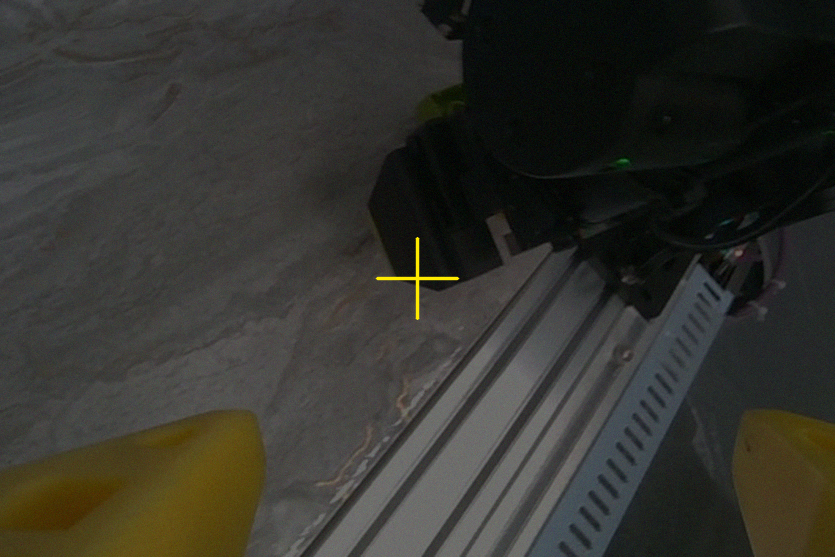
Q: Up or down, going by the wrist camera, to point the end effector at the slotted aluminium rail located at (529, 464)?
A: Down
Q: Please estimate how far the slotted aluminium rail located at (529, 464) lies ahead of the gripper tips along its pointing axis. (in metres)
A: ~0.173 m
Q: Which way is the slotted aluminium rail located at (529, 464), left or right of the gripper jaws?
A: Right
